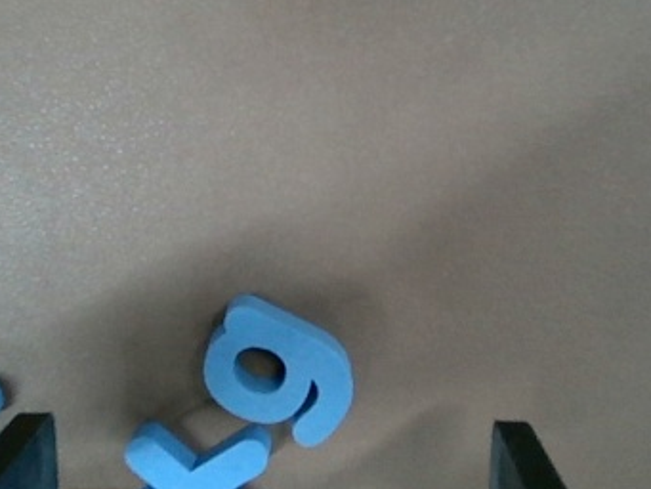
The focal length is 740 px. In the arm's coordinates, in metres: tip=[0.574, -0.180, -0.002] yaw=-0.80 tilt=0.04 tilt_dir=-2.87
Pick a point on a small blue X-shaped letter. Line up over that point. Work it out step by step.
Small blue X-shaped letter: at (193, 488)
Going straight down, the gripper lands at: (274, 456)
Offset right in the picture ~ -0.018 m
Offset up in the picture ~ -0.007 m
Picture right, in the arm's axes = (cos(yaw), sin(yaw)) = (cos(-0.80), sin(-0.80)) = (0.697, -0.717)
Picture up, in the arm's axes = (-sin(yaw), cos(yaw)) = (0.717, 0.697)
Move = offset right * picture right + offset up * picture up = -0.018 * (0.697, -0.717) + (-0.007) * (0.717, 0.697) = (-0.018, 0.008) m
Goal = tip + move = (0.574, -0.180) + (-0.018, 0.008) = (0.556, -0.172) m
Distance to move = sqrt((-0.018)**2 + 0.008**2) = 0.01970 m
Lined up already (within 0.02 m)? 0.01970 < 0.02, so yes
